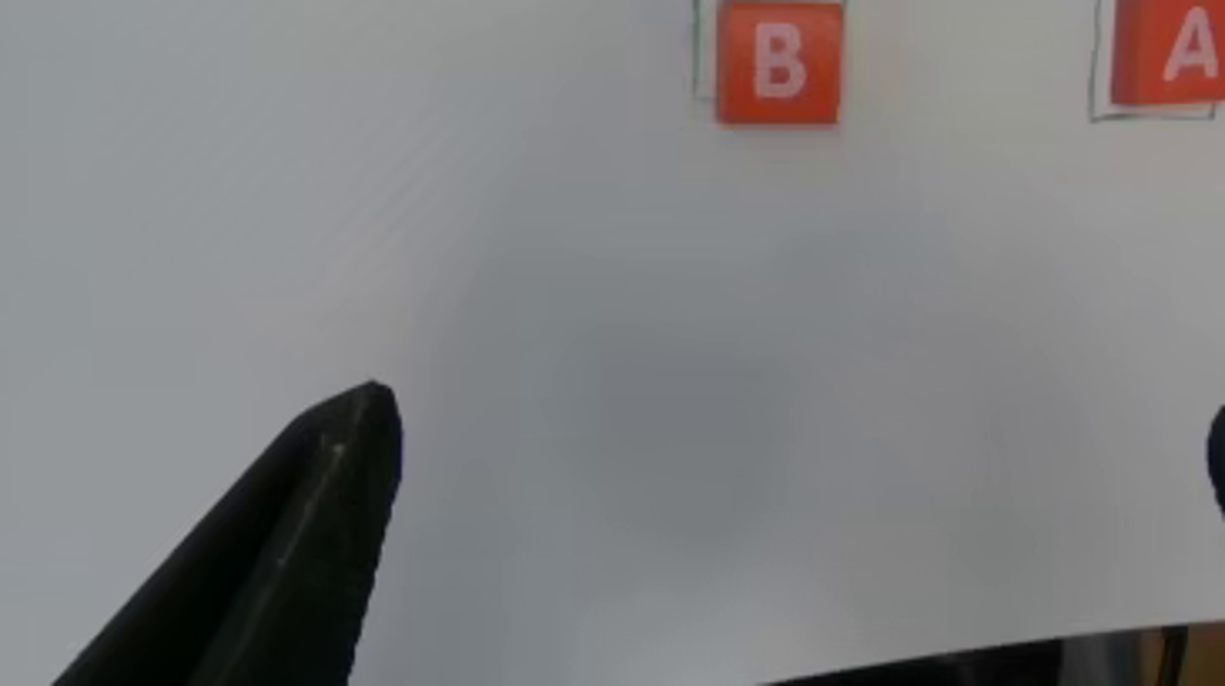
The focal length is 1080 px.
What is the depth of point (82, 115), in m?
0.264
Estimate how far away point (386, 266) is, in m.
0.287
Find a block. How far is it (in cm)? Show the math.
Position in the image: (781, 35)
Endpoints: (717, 61), (838, 61)
Span in the image = 838 - 717 = 121 px
Real span ~ 3.0 cm
Depth = focal length * real span / span in the image = 1080 * 3.0 / 121 = 26.8 cm
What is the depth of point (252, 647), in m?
0.085
